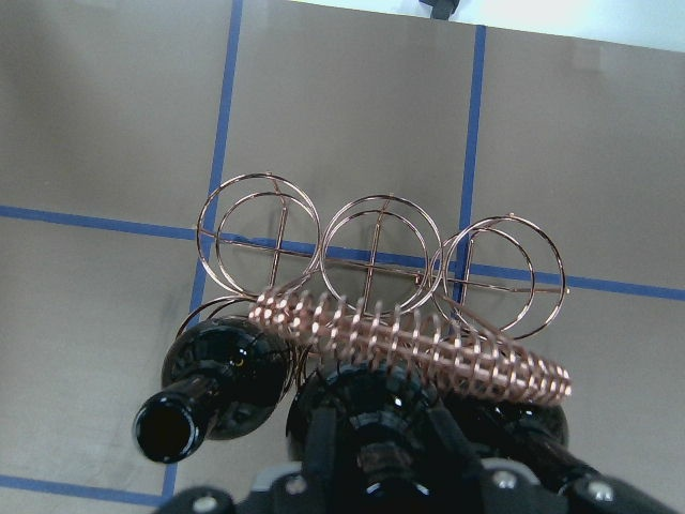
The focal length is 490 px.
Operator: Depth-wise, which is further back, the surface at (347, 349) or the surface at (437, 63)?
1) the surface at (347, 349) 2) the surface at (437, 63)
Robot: 2)
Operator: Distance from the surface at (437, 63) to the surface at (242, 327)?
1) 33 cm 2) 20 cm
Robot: 1)
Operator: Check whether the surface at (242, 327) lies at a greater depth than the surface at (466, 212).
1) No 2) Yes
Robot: 1)
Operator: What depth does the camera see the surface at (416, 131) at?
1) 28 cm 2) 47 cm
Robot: 2)
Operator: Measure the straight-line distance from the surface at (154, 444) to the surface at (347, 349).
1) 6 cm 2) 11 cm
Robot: 2)
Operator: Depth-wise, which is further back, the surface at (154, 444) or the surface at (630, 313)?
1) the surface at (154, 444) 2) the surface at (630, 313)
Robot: 2)
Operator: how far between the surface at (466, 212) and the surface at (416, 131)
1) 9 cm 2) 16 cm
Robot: 1)
